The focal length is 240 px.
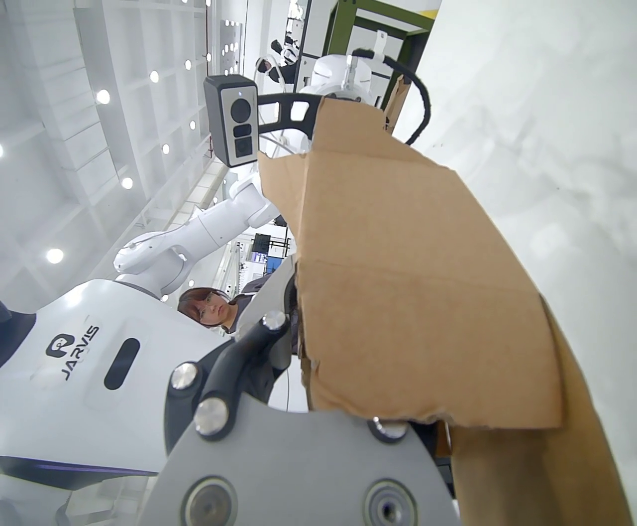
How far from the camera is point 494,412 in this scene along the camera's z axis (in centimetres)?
6.1

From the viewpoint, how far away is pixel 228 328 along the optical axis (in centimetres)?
104.5

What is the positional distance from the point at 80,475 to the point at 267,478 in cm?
42.7

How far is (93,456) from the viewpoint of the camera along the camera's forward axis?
0.258 metres

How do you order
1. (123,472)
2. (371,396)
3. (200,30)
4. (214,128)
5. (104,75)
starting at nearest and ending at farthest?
(371,396), (214,128), (123,472), (104,75), (200,30)

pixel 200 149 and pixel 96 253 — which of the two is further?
pixel 200 149

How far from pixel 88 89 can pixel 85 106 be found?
303 mm

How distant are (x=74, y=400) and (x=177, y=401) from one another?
34.1 centimetres

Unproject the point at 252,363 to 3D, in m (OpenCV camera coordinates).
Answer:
(-0.018, 0.035, 0.074)

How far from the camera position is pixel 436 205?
112 millimetres

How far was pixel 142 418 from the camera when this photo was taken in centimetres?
29.9

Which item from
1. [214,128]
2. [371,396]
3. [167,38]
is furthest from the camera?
[167,38]

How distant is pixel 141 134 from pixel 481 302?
20.532ft

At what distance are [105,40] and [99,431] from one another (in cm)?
570.7

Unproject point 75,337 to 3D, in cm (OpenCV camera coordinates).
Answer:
(-30.8, 11.3, 29.1)

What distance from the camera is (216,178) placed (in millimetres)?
6295

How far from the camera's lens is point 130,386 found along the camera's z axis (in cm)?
30.4

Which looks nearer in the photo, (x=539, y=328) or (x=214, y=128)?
(x=539, y=328)

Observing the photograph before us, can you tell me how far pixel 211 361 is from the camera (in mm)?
77

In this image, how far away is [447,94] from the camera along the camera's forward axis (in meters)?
0.364

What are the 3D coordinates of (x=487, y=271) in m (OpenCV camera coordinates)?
(0.071, 0.008, 0.089)

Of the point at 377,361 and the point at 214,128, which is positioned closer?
the point at 377,361

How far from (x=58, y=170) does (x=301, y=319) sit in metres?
5.506
